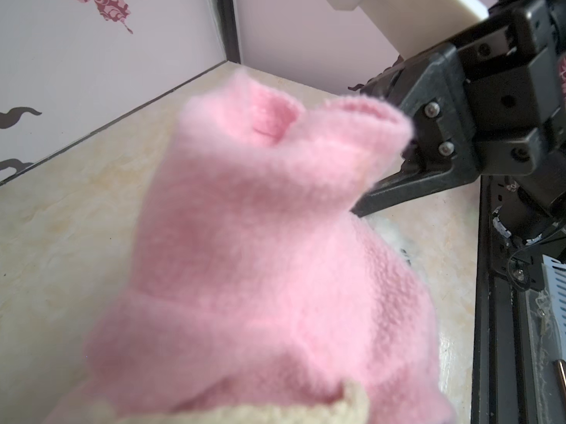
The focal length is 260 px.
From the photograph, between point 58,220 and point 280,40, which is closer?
point 58,220

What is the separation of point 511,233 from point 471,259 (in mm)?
80

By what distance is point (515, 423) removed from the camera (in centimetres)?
23.6

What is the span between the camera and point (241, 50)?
2.640 ft

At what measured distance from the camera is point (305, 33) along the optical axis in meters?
0.67

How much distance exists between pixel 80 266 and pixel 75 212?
99 mm

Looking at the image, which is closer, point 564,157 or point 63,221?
point 564,157

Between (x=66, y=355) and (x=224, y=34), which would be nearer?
(x=66, y=355)

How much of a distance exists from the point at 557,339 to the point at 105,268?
1.874 ft

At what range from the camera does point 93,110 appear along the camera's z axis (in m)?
0.57

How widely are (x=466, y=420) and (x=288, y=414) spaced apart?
0.31m

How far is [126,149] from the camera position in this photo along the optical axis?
52.0 centimetres

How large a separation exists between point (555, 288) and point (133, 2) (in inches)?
35.22

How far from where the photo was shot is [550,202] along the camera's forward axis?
27.7cm

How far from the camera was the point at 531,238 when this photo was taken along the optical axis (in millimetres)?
338

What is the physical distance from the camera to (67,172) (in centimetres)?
48.1

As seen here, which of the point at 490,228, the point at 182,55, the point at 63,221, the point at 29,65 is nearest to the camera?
the point at 490,228

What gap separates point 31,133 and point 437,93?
0.64 m

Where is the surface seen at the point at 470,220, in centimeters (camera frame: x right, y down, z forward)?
(31.8, 1.3, 39.4)

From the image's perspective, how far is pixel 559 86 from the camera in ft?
0.32

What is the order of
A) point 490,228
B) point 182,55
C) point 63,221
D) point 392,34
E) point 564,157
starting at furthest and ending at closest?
point 182,55 > point 63,221 > point 490,228 > point 564,157 > point 392,34

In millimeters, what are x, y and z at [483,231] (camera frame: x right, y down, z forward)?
(327, 31, 378)

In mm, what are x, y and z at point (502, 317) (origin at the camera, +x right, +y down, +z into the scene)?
(283, 128, 297)
